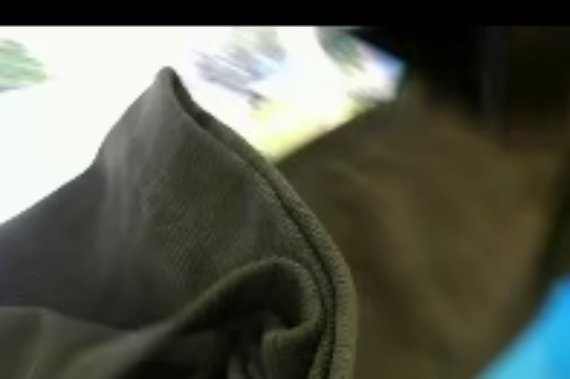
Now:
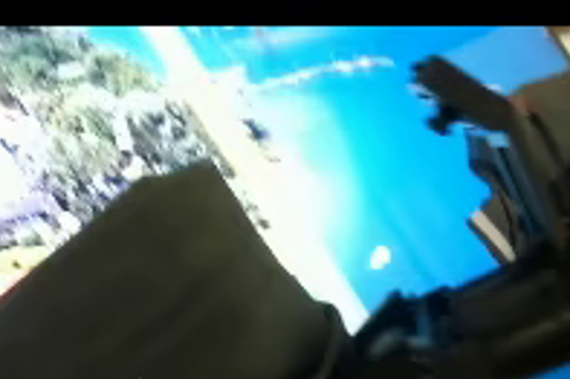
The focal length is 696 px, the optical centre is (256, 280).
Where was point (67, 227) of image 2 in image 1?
[283, 69]
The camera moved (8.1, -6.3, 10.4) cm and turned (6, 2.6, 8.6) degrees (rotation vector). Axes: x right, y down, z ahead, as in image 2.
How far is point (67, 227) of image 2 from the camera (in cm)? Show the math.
Match in image 1: (283, 69)
Lens distortion: small
Corrected for the turn = (283, 69) rotated by (-6, -2.6, -8.6) degrees = (226, 147)
Parallax in x = 226 − 67 = 159 px
Pixels from centre = 226 − 256 = -30 px
Depth = (focal length × move right − pixels from centre × move ahead) / parallax = (696 × 8.1 − (-30) × 10.4) / 159 = (5637.6 − (-312)) / 159 = 5949.6 / 159 = 37.4 cm
